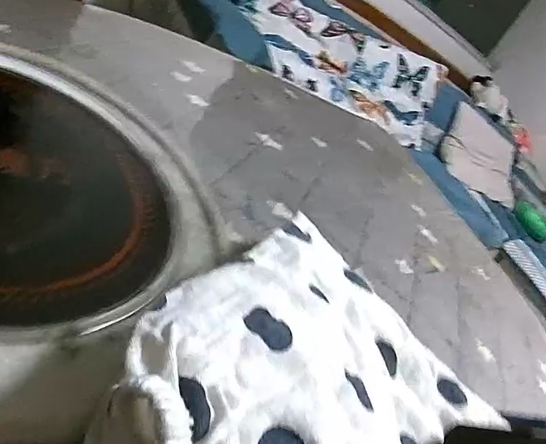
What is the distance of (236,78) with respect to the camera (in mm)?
590

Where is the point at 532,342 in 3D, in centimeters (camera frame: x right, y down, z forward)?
(27.3, 11.0, 52.4)

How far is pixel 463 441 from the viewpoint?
23.3 centimetres

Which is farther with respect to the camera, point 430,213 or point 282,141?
point 430,213

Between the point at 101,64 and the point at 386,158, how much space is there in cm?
39.2

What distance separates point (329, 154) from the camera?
560mm

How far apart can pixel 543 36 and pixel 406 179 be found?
3486mm

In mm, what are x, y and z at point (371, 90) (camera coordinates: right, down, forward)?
(461, -609, 2495)

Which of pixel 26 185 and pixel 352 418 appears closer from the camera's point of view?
pixel 352 418

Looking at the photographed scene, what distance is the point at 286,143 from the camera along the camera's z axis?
0.51 m

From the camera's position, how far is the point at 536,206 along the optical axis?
302.5 cm

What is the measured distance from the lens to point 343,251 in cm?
39.7

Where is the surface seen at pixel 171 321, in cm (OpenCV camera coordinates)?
(-3.3, 3.3, 18.0)

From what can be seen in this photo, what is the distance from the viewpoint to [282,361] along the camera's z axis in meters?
0.20

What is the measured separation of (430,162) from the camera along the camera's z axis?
8.771 feet

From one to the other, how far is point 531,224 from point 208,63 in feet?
9.13

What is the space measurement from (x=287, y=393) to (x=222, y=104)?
1.172 feet

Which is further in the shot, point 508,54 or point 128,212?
point 508,54

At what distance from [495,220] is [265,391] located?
2.70 m

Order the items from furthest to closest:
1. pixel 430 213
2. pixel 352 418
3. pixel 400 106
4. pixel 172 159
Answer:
pixel 400 106 → pixel 430 213 → pixel 172 159 → pixel 352 418

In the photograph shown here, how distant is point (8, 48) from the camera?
1.182 ft

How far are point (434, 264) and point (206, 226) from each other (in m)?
0.27

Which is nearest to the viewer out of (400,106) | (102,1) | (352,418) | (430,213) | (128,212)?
(352,418)
